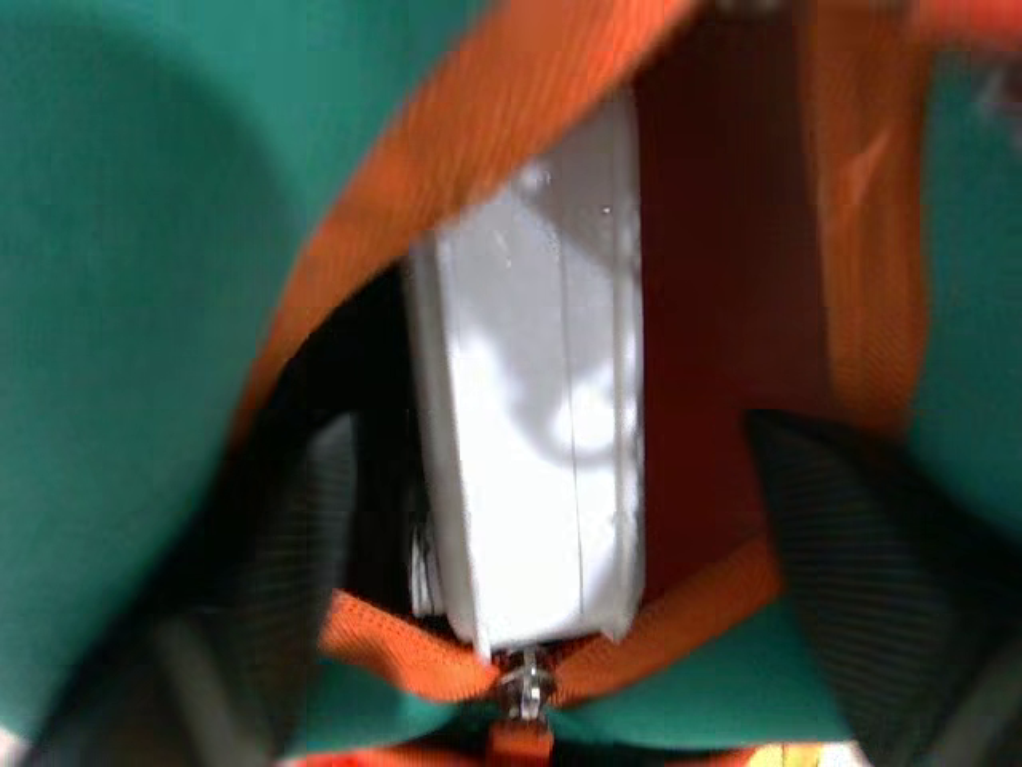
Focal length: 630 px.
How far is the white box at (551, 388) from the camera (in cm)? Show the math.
Real span ≈ 3.1 cm
Opposite edges: (416, 391), (643, 386)
Span in the image = √((643 − 416)² + (391 − 386)²) = 227 px
Distance = focal length × real span / span in the image = 630 × 3.1 / 227 = 8.6 cm
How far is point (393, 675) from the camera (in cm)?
9.8
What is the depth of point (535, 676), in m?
0.104
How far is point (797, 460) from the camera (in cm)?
8.6
